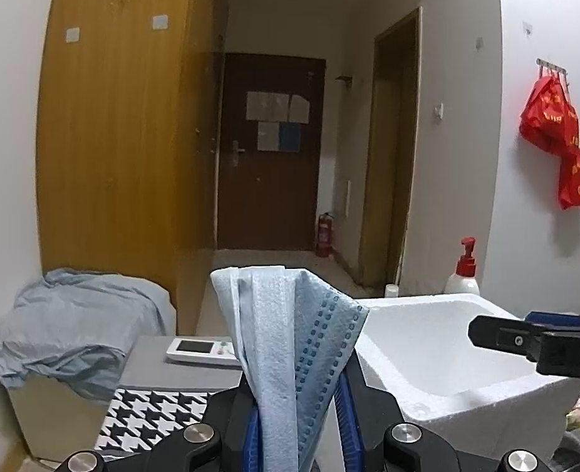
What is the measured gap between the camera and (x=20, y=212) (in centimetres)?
118.2

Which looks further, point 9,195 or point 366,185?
point 366,185

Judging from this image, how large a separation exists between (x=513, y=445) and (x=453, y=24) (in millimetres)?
2048

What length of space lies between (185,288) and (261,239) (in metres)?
2.370

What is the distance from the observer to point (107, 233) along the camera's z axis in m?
1.381

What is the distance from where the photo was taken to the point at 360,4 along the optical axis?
3146mm

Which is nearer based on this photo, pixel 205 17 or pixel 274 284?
pixel 274 284

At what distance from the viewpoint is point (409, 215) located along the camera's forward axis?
2.261 meters

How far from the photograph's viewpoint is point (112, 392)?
3.144ft

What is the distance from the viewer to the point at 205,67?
2079mm

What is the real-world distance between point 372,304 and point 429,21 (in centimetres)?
219.5

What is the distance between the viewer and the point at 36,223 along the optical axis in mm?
1309

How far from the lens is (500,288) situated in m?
1.531

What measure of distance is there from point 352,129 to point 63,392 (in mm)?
3096

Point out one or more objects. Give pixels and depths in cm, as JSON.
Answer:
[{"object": "remote", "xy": [203, 350], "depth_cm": 52.2}, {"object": "box", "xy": [454, 306], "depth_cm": 35.9}, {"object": "folded blue face mask", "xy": [291, 343], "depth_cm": 9.9}]

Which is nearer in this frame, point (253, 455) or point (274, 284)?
point (253, 455)

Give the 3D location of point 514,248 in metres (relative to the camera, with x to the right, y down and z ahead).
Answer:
(0.990, 0.043, 1.499)

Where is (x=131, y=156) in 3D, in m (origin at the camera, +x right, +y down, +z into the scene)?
(-0.590, -0.301, 1.331)
